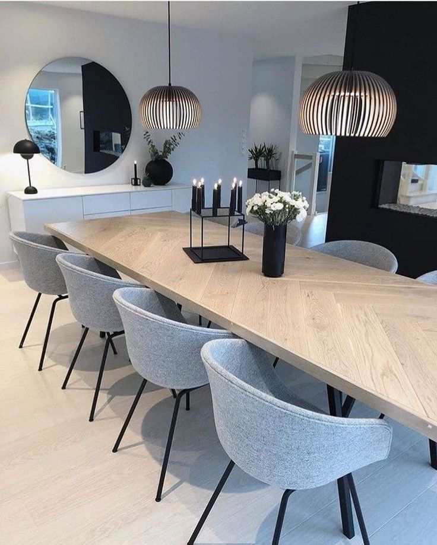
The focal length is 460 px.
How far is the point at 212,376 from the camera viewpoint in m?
1.33

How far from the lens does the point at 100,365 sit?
9.27ft

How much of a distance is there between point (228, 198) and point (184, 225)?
3267mm

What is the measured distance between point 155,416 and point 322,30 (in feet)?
15.4

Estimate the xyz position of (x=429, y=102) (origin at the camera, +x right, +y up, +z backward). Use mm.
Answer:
(1751, 1414, -3803)

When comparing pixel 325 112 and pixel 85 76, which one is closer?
pixel 325 112

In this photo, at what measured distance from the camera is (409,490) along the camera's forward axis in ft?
6.28

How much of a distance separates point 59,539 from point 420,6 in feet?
14.3

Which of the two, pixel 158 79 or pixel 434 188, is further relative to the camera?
pixel 158 79

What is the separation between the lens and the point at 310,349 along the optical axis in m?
1.51

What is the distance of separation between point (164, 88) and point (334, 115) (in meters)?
1.35

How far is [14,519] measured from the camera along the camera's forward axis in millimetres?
1737

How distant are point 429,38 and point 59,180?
3636 mm

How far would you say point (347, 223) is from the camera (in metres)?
4.68

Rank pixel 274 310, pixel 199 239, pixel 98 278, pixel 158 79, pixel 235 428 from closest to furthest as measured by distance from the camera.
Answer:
pixel 235 428 → pixel 274 310 → pixel 98 278 → pixel 199 239 → pixel 158 79

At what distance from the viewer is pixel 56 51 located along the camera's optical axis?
14.5 ft

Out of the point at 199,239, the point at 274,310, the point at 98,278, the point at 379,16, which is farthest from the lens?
the point at 379,16

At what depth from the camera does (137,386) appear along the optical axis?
103 inches

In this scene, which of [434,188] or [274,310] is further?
[434,188]

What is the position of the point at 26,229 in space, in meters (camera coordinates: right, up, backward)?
(-1.74, 0.39, -4.15)

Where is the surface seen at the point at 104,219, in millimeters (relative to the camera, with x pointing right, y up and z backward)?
(-829, 385, -3344)

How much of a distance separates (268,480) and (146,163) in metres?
4.49

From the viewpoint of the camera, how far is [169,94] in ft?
9.46
